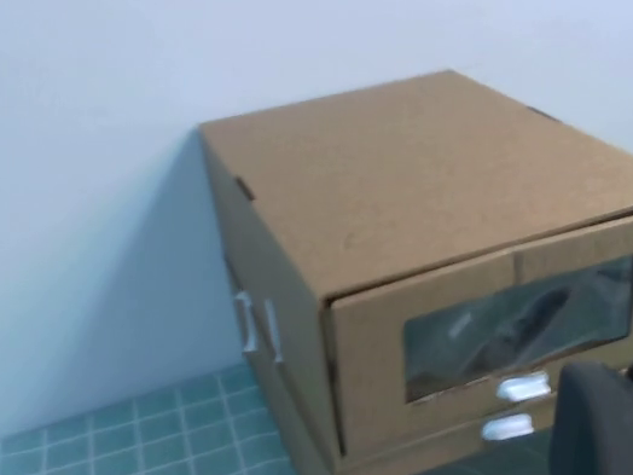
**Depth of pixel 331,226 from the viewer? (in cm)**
49.4 centimeters.

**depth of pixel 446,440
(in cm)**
50.8 centimeters.

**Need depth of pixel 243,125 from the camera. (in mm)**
692 millimeters.

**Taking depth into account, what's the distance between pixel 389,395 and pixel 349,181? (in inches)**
6.7 inches.

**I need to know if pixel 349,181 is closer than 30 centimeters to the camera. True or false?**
False.

